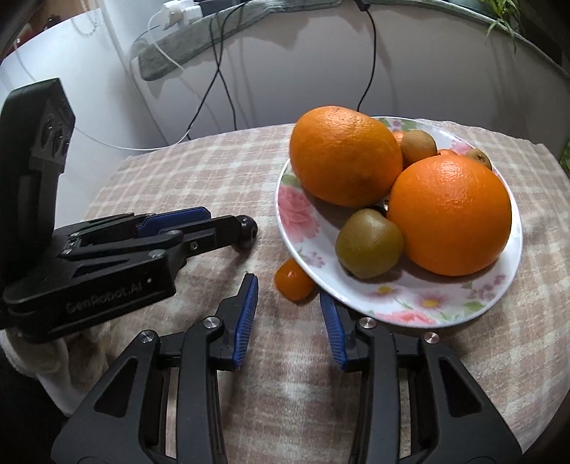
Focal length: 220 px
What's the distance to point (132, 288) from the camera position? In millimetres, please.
roughly 62 millimetres

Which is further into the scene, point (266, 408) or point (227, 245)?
point (227, 245)

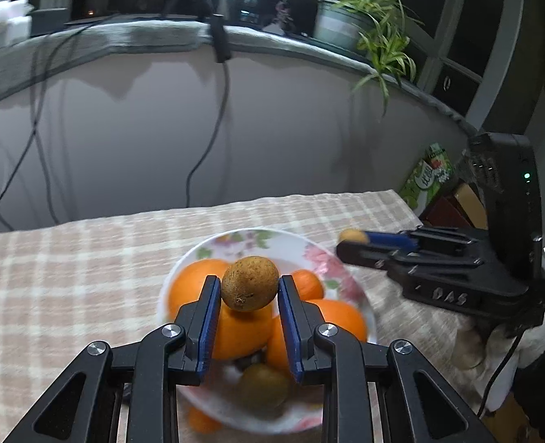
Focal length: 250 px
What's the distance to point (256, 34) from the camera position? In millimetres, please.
roughly 283 millimetres

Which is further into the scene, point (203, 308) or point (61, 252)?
point (61, 252)

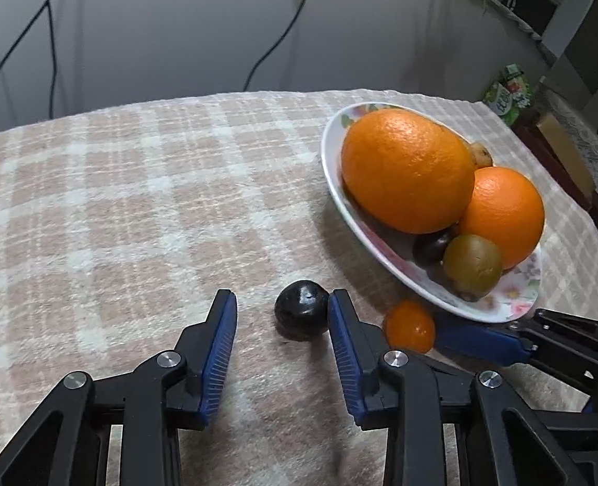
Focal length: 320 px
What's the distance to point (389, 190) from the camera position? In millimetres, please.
roughly 136 millimetres

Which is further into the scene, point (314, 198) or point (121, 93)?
point (121, 93)

